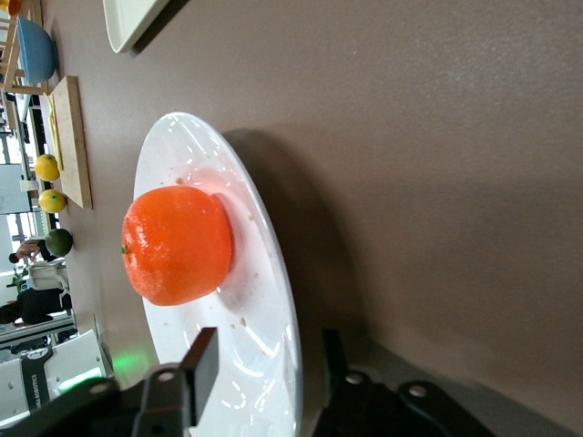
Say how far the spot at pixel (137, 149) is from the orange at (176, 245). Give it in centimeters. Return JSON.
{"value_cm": 23.3}
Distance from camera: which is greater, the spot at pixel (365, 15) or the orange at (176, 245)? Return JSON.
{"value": "orange at (176, 245)"}
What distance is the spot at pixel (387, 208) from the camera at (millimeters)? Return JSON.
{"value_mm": 137}
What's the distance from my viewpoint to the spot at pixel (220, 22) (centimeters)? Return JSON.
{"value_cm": 21.4}
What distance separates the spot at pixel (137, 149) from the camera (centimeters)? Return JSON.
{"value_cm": 38.7}
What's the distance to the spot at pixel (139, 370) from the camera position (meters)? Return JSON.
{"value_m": 0.543}
